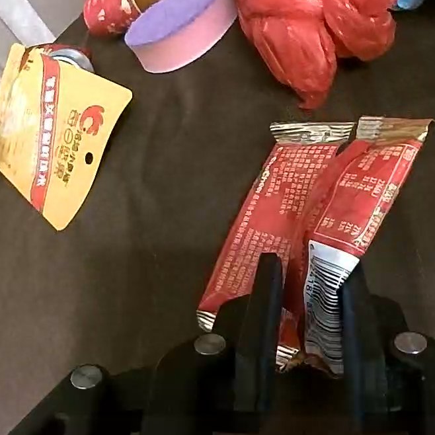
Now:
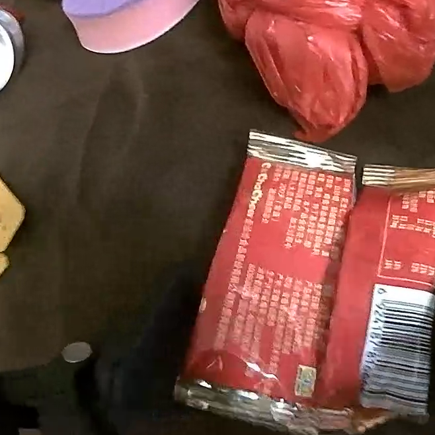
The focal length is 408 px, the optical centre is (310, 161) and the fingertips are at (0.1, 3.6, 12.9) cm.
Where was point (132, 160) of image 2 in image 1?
[181, 148]
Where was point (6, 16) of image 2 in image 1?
[77, 54]
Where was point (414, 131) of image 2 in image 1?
[391, 93]
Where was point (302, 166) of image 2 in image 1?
[307, 143]
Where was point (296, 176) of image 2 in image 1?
[296, 153]
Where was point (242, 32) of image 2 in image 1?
[253, 37]
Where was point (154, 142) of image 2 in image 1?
[198, 132]
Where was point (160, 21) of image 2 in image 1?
[203, 42]
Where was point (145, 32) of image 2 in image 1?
[192, 52]
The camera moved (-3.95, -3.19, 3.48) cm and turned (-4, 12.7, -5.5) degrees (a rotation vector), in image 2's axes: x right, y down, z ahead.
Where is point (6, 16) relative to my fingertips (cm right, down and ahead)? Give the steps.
In image 1: (77, 54)
Lens distortion: too large to triangulate
Depth ≈ 18.4 cm
Right of the camera ≈ -18.4 cm
Down from the camera ≈ -8.8 cm
Offset = (right, down, depth) − fingertips = (-18.4, -8.8, 18.4) − (0.1, 3.6, 12.9) = (-18.5, -12.4, 5.5) cm
Between the fingers? no
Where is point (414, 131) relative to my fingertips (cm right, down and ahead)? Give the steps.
In image 1: (391, 93)
Lens distortion: small
Without the rotation = (391, 93) rotated by (4, -12.7, 5.5) degrees = (308, 69)
Parallax in x = 308 − 414 = -106 px
Pixels from centre = 308 − 310 = -2 px
Depth = (focal length × move right − pixels from centre × move ahead) ÷ parallax = (408 × (-3.95) − (-2) × 3.48) ÷ (-106) = (-1611.6 − (-6.96)) ÷ (-106) = -1604.64 ÷ (-106) = 15.1 cm
Right of the camera ≈ 4.0 cm
Down from the camera ≈ -1.1 cm
Offset = (right, down, depth) − fingertips = (4.0, -1.1, 15.1) − (0.1, 3.6, 12.9) = (3.9, -4.7, 2.2) cm
Between the fingers? no
